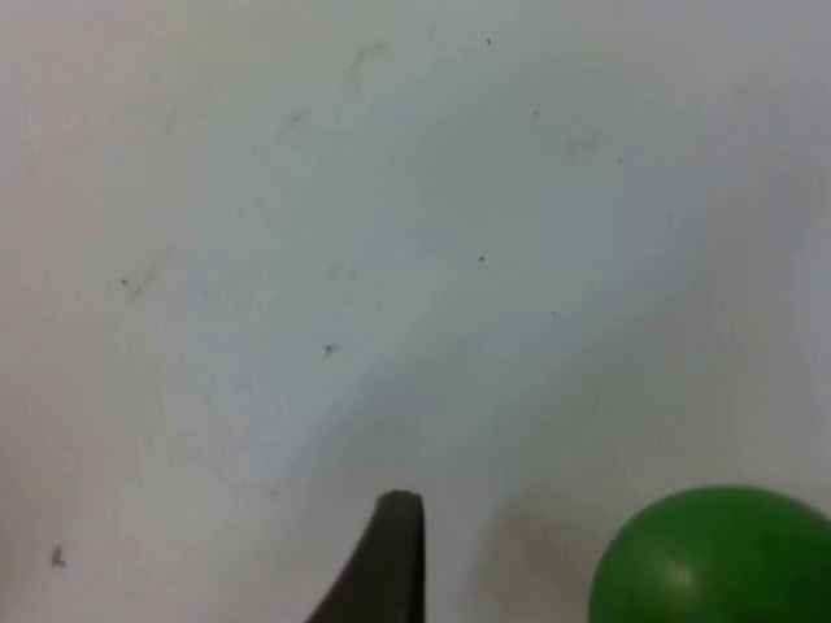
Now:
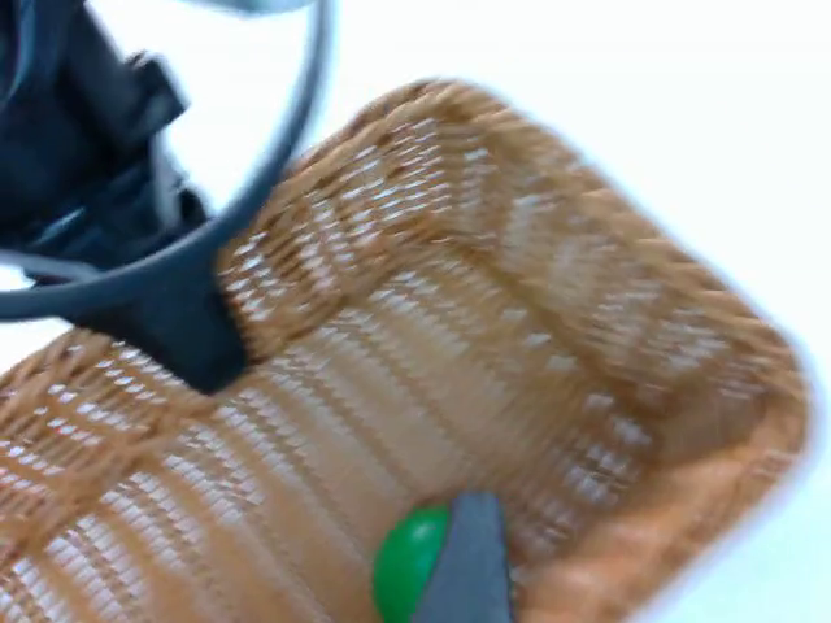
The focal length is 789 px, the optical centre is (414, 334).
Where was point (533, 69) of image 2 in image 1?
out of view
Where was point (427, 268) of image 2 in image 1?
out of view
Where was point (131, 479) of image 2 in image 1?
out of view
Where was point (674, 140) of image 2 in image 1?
out of view
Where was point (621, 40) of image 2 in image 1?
out of view
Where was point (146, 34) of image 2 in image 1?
out of view
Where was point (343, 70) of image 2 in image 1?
out of view
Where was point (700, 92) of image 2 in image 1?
out of view
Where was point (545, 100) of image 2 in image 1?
out of view
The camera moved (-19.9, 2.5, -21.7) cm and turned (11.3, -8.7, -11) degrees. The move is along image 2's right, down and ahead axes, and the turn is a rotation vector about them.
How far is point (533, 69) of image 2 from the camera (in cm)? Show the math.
Match in image 1: out of view, so can't triangulate
Depth by eye ~ 44.1 cm
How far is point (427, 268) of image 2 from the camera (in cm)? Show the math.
Match in image 1: out of view, so can't triangulate
Depth by eye ~ 38.4 cm
